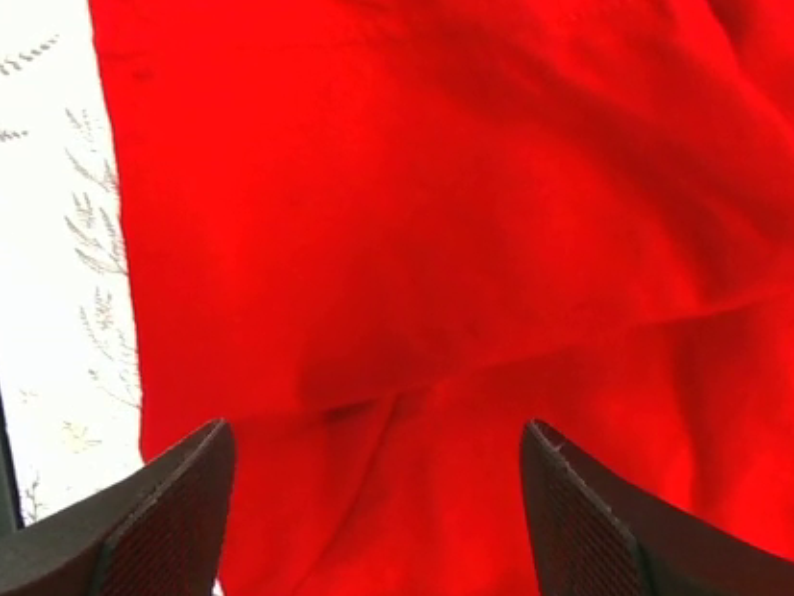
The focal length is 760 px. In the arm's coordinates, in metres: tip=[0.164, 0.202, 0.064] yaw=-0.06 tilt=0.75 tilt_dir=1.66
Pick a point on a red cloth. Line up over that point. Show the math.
Red cloth: pixel (618, 156)
Spot straight below the gripper: (398, 395)
Gap right in the image ≈ 0.046 m
Gap up in the image ≈ 0.054 m
Image right, in the arm's axes = (cos(yaw), sin(yaw)) = (cos(-0.06), sin(-0.06)) = (0.998, -0.060)
Image up, in the arm's axes = (-sin(yaw), cos(yaw)) = (0.060, 0.998)
Move = gap right × image right + gap up × image up = 0.046 × (0.998, -0.060) + 0.054 × (0.060, 0.998) = (0.049, 0.051) m
Goal = tip + move = (0.164, 0.202) + (0.049, 0.051) = (0.213, 0.253) m
Length of the move = √(0.049² + 0.051²) = 0.071 m
Lined up already (within 0.02 m)? 0.071 ≥ 0.02, so no
